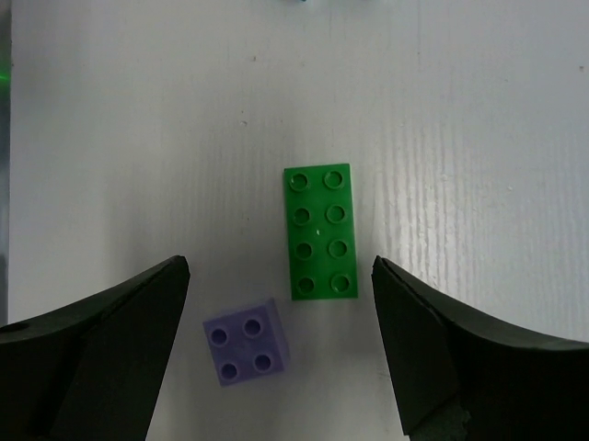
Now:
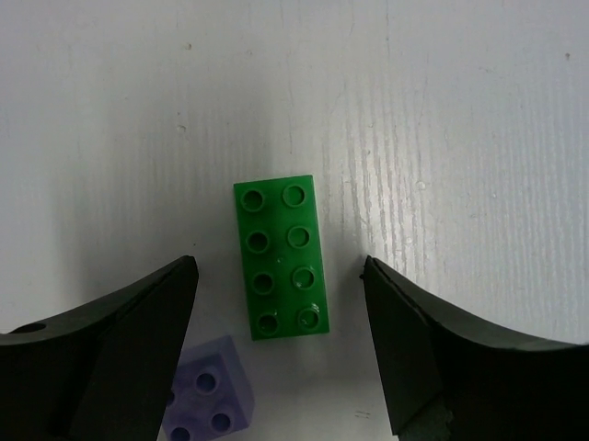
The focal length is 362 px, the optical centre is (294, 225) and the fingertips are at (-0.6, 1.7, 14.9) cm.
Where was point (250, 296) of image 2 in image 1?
[293, 260]
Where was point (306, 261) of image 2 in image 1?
[341, 234]
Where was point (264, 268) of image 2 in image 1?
[305, 238]
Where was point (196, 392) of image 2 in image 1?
[244, 335]
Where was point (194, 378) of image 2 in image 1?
[243, 323]
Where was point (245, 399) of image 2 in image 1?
[282, 346]
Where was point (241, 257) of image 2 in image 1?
[287, 228]
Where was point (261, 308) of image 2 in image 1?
[301, 271]
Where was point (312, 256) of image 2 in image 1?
[346, 231]
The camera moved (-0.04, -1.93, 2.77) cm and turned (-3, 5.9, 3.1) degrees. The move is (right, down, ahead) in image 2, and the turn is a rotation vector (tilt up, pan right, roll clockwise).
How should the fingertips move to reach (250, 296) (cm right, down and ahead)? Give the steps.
In image 1: (293, 260)
Lens distortion: small
Corrected for the turn = (293, 260) rotated by (3, -5.9, -3.1) degrees = (257, 242)
Parallax in y = 242 − 296 = -54 px
Pixels from centre = 242 − 225 = 17 px
Depth = (focal length × move down − pixels from centre × move ahead) / parallax = (362 × (-1.93) − 17 × 2.77) / (-54) = (-698.66 − 47.09) / (-54) = -745.75 / (-54) = 13.8 cm
Right of the camera = (x − centre x) × depth / focal length = (250 − 294) × 13.8 / 362 = -1.7 cm
Down from the camera = (y − centre y) × depth / focal length = (296 − 225) × 13.8 / 362 = 2.7 cm
From the fingertips = (right, down, depth) − fingertips = (-1.7, 2.7, 13.8) − (-0.6, 1.7, 14.9) = (-1.1, 1.0, -1.1) cm
Between the fingers? yes
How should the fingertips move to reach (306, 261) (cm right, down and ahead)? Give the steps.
In image 1: (341, 234)
Lens distortion: small
Corrected for the turn = (341, 234) rotated by (3, -5.9, -3.1) degrees = (303, 214)
Parallax in y = 214 − 261 = -47 px
Pixels from centre = 214 − 225 = -11 px
Depth = (focal length × move down − pixels from centre × move ahead) / parallax = (362 × (-1.93) − (-11) × 2.77) / (-47) = (-698.66 − (-30.47)) / (-47) = -668.19 / (-47) = 14.2 cm
Right of the camera = (x − centre x) × depth / focal length = (306 − 294) × 14.2 / 362 = 0.5 cm
Down from the camera = (y − centre y) × depth / focal length = (261 − 225) × 14.2 / 362 = 1.4 cm
From the fingertips = (right, down, depth) − fingertips = (0.5, 1.4, 14.2) − (-0.6, 1.7, 14.9) = (1.1, -0.3, -0.7) cm
Between the fingers? yes
